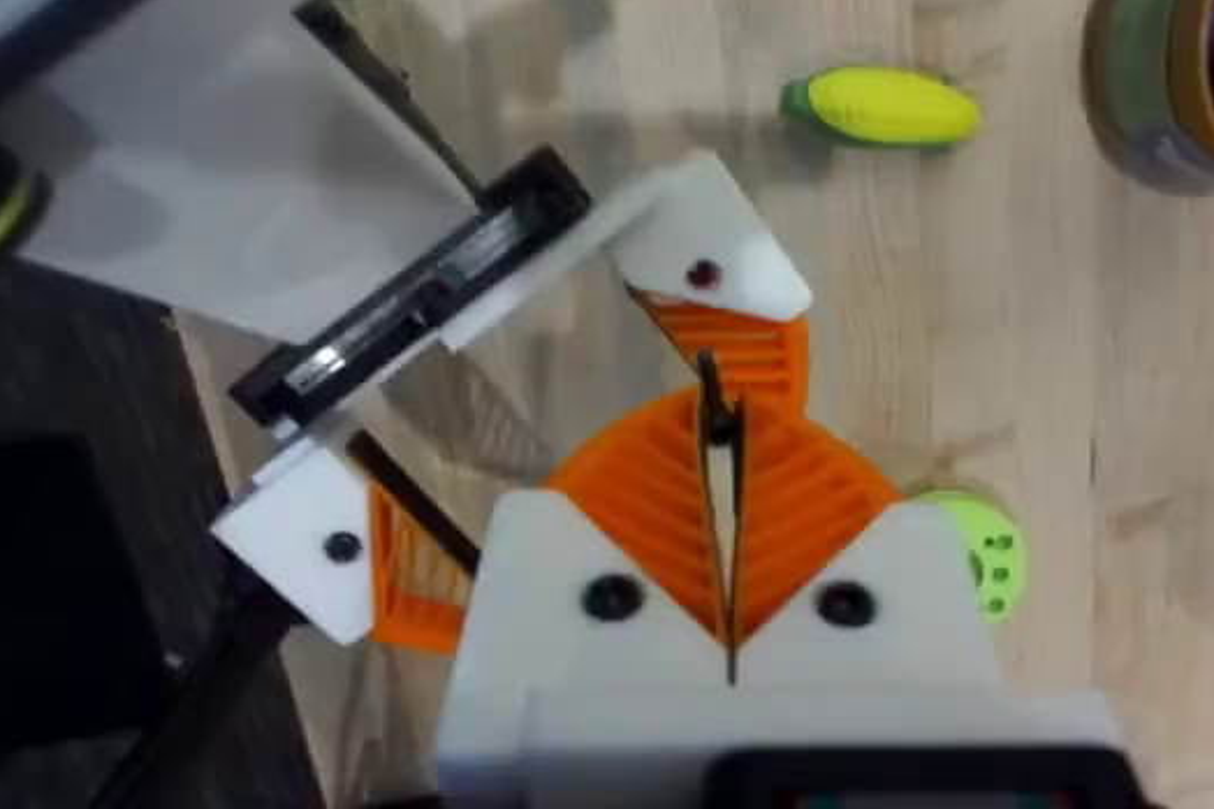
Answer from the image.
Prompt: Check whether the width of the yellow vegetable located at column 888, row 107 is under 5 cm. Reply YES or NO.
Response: YES

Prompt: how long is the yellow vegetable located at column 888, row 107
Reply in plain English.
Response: Around 9.1 cm, longest side.

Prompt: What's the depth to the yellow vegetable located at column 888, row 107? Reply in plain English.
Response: About 37.4 cm from the camera.

